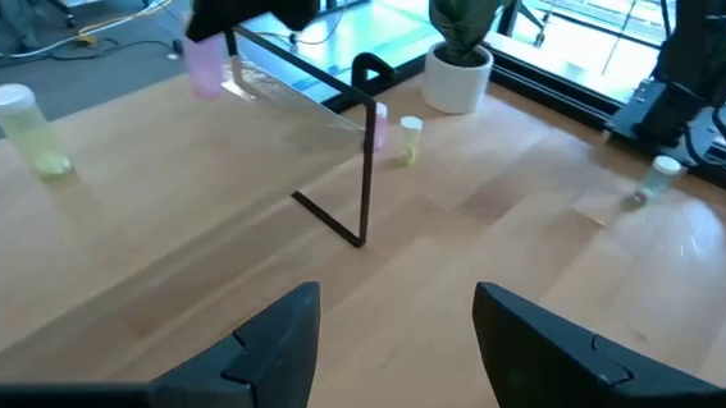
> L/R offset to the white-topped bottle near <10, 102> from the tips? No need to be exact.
left 0.23 metres
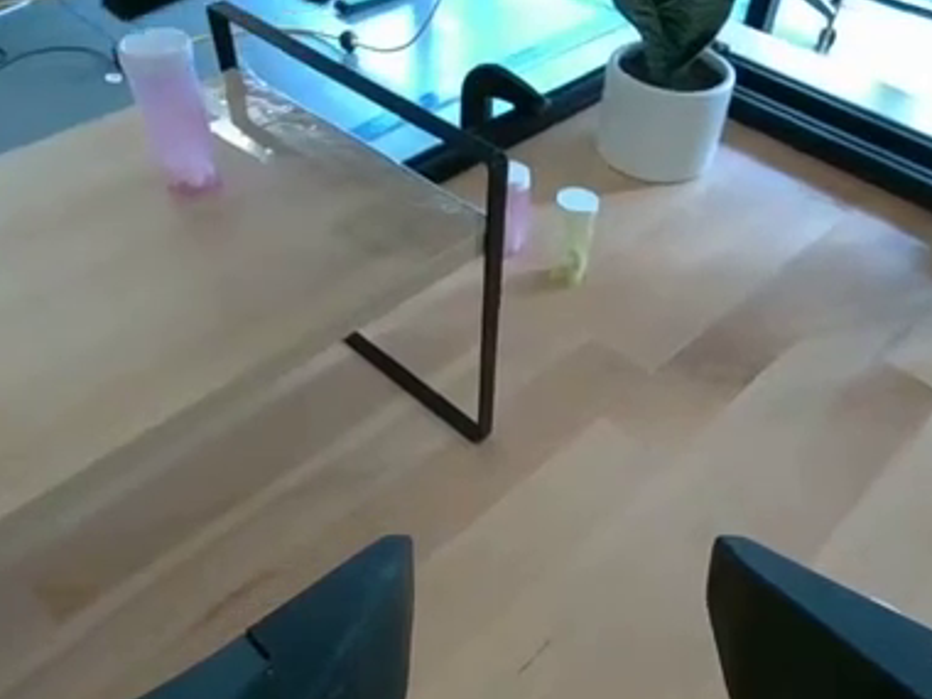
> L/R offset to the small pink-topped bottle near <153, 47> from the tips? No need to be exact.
left 0.14 metres
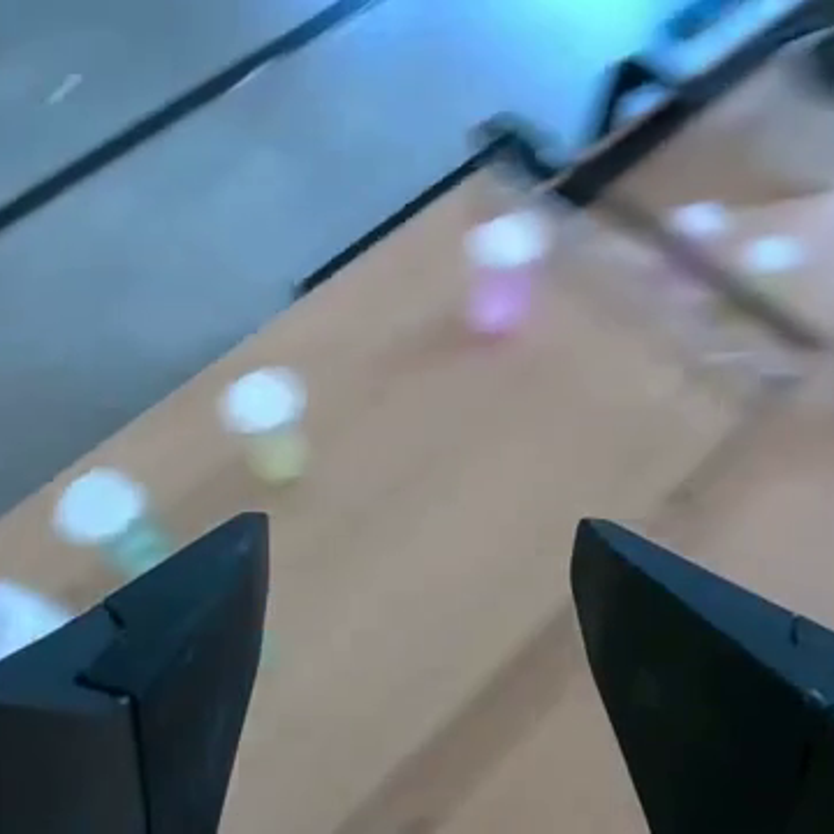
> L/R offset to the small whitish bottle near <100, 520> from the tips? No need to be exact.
left 0.10 metres
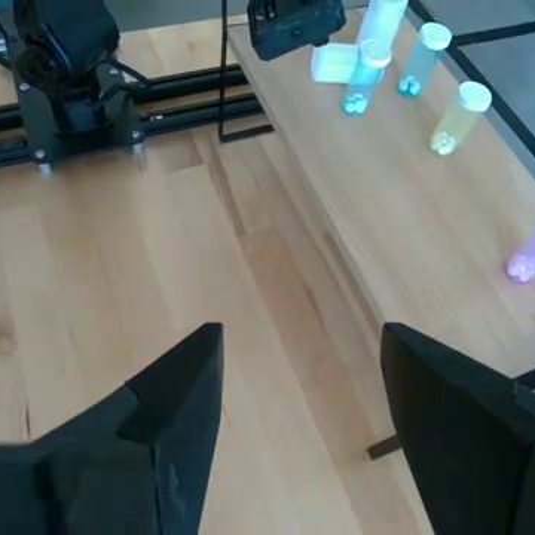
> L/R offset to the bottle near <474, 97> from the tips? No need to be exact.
right 0.16 metres
